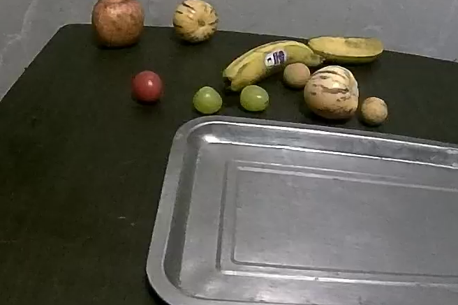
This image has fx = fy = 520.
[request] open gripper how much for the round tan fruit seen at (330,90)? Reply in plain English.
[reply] The round tan fruit seen at (330,90) measures 5.0 centimetres across.
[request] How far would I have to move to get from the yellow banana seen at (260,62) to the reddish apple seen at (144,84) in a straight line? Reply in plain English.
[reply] Taking depth into account, the yellow banana seen at (260,62) and the reddish apple seen at (144,84) are 12.0 centimetres apart.
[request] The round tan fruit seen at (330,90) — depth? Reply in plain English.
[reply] Measured from the camera, the round tan fruit seen at (330,90) is 45.6 centimetres away.
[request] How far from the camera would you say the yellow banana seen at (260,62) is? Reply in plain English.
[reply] The photo places the yellow banana seen at (260,62) at a depth of 51.2 centimetres.
